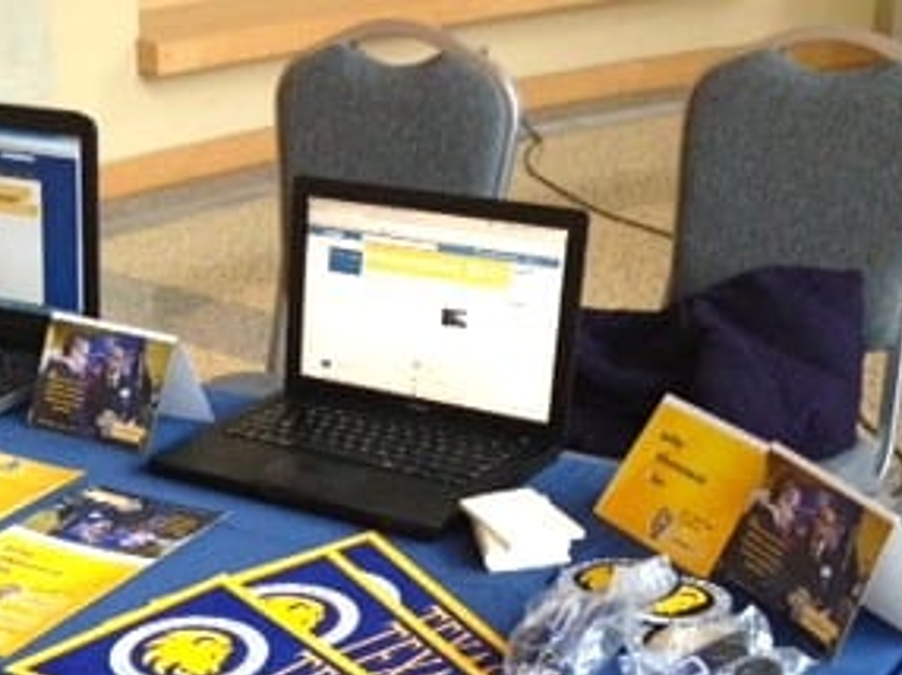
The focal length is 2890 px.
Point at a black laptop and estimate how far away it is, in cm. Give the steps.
Pixel: (408, 358)
Endpoints: (257, 496), (572, 209)
Size in the image = √((572 − 257)² + (496 − 209)²) = 426 px
Physical size ≈ 38.9 cm
Depth = focal length × physical size ÷ size in the image = 2890 × 38.9 ÷ 426 = 263.9 cm
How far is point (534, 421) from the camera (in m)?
2.625
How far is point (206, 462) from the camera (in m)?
2.647
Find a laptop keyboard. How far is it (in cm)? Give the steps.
Pixel: (383, 440)
Endpoints: (234, 421), (531, 452)
Size in the image = √((531 − 234)² + (452 − 421)²) = 299 px
Physical size ≈ 27.3 cm
Depth = focal length × physical size ÷ size in the image = 2890 × 27.3 ÷ 299 = 263.9 cm
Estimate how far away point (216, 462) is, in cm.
264.6
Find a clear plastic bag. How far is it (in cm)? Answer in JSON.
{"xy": [585, 622], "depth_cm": 229.7}
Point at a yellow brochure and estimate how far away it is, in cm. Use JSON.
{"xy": [39, 569], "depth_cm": 250.7}
